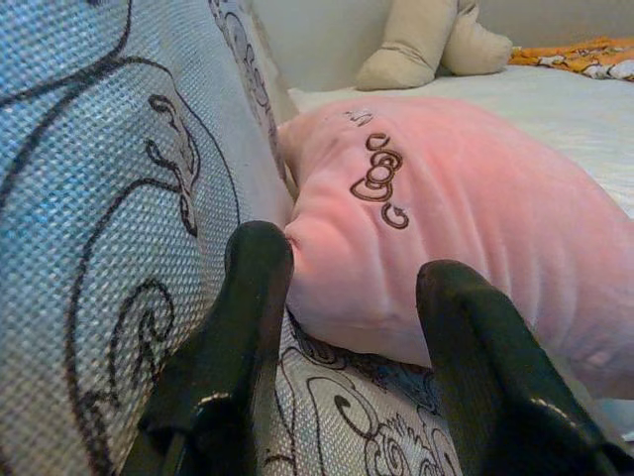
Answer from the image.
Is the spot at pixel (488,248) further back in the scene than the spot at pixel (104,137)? Yep
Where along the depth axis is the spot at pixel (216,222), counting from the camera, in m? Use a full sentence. From the lens, the spot at pixel (216,222) is about 0.128 metres away.
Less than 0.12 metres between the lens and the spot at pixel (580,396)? Yep
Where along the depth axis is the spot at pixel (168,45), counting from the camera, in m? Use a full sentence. The spot at pixel (168,45) has a depth from the camera of 0.118 metres.
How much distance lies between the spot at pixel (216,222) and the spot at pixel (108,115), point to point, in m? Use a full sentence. Between the spot at pixel (216,222) and the spot at pixel (108,115), the distance is 0.050 metres.
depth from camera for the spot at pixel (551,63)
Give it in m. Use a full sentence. The range from the camera to the spot at pixel (551,63) is 1.254 metres.
